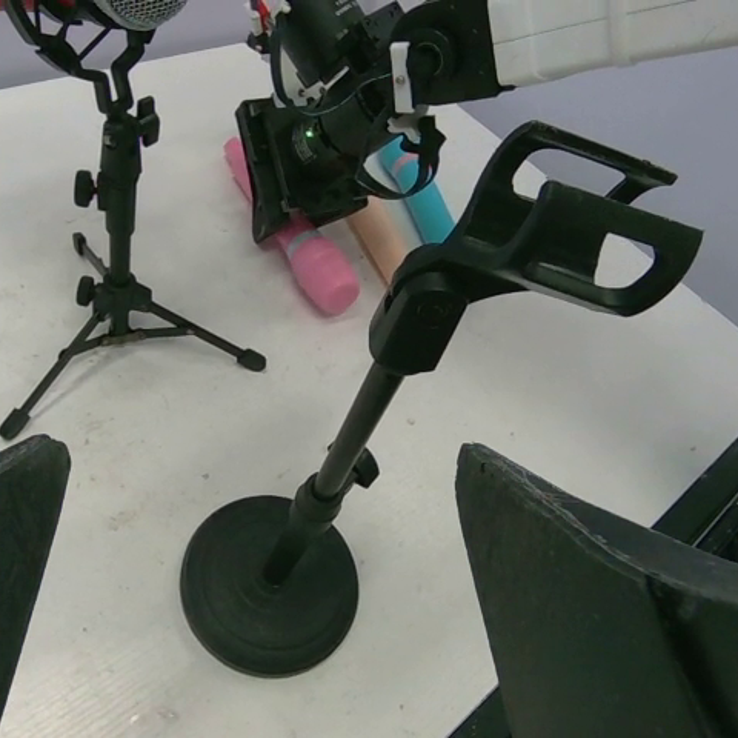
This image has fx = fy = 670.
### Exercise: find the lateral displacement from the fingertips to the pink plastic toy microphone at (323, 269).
right 3.7 cm

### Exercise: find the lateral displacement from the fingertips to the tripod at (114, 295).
left 11.4 cm

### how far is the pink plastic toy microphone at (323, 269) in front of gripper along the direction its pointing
34.5 cm

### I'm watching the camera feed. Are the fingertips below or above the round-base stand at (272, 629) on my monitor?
above

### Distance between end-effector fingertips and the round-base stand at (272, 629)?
28.8 cm

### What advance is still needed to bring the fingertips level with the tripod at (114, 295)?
25.4 cm

